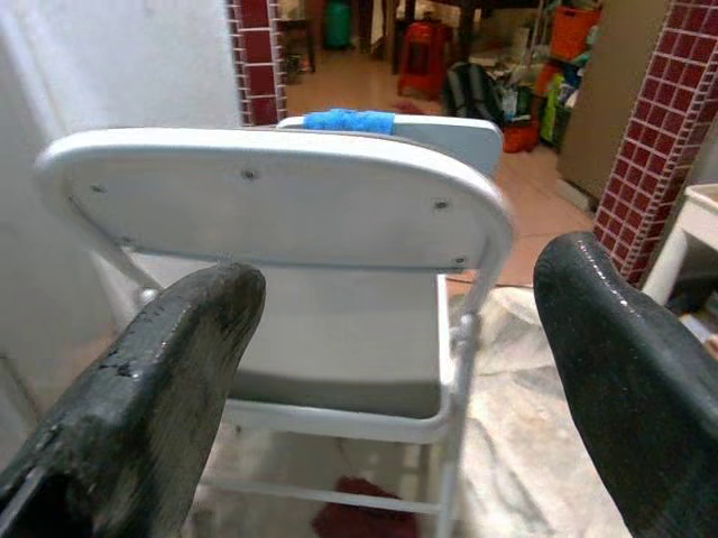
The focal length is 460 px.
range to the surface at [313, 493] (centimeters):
69.0
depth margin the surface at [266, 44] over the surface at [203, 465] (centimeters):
63.0
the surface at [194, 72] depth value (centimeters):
72.5
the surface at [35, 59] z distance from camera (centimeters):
67.7
